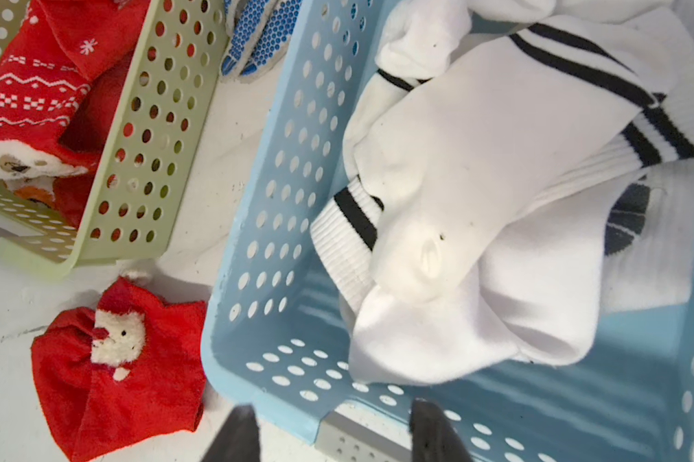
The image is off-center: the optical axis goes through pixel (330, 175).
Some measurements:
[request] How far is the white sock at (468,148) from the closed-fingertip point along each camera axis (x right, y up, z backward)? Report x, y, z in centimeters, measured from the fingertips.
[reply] (5.9, 5.8, -10.4)
